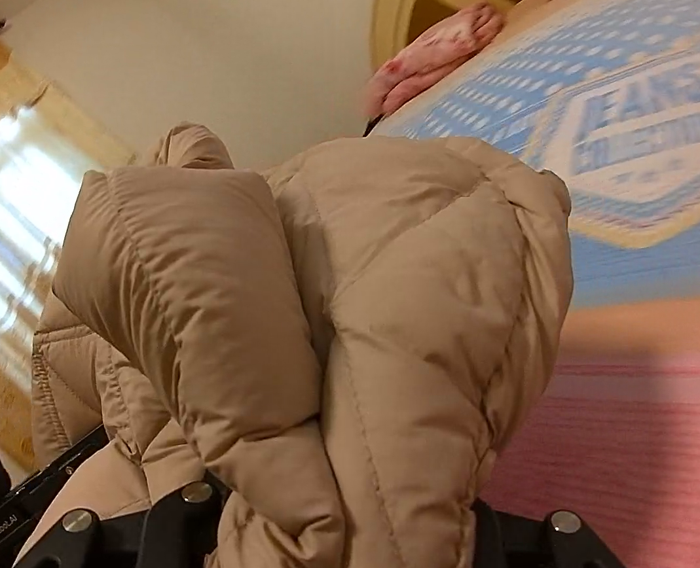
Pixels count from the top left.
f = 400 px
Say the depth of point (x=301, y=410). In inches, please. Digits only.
2.9
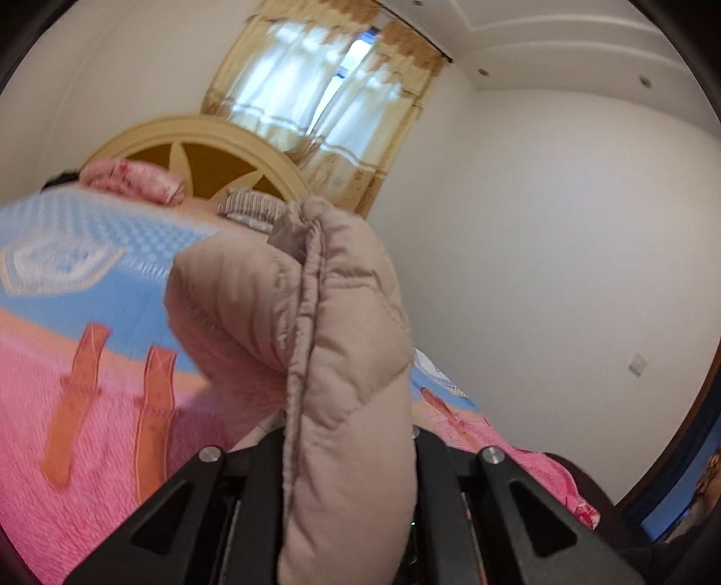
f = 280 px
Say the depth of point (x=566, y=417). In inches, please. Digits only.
41.0
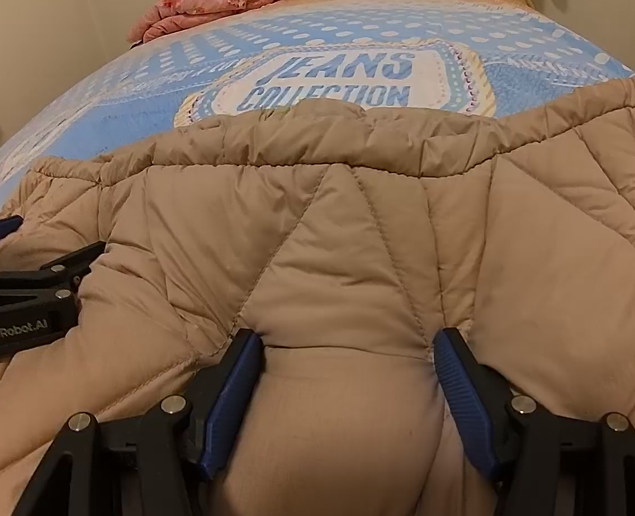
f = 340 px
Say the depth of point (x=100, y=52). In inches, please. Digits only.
63.8
